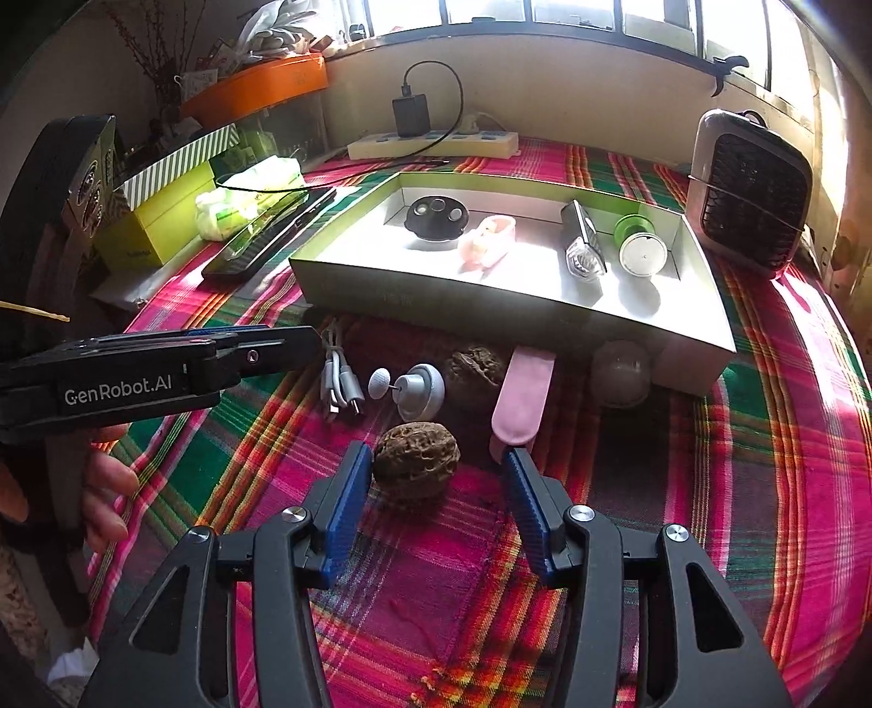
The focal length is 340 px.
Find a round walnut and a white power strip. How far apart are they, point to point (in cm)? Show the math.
Round walnut: pixel (416, 456), depth ≈ 11.0 cm
White power strip: pixel (489, 144), depth ≈ 36.3 cm
Offset across the image ≈ 32.7 cm
Depth offset = 36.3 - 11.0 = 25.3 cm
Straight-line distance = √(offset across the image² + depth offset²) = √(32.7² + 25.3²) = 41.3 cm
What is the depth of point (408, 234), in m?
0.25
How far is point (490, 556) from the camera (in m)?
0.11
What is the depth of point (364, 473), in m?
0.11
